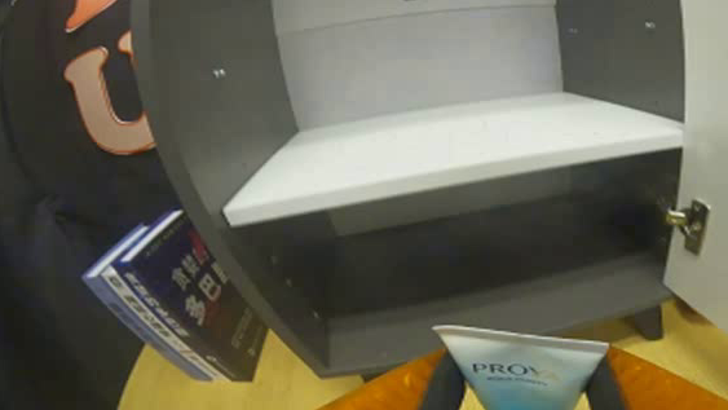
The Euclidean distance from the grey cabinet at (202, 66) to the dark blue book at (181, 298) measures 30.5 cm.
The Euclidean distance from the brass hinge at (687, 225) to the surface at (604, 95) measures 22.4 cm.
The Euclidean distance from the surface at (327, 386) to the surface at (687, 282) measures 44.5 cm.
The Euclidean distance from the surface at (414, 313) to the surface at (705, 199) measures 33.4 cm.
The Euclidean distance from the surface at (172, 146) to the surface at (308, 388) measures 39.1 cm.
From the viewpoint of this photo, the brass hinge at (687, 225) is 30.2 cm away.
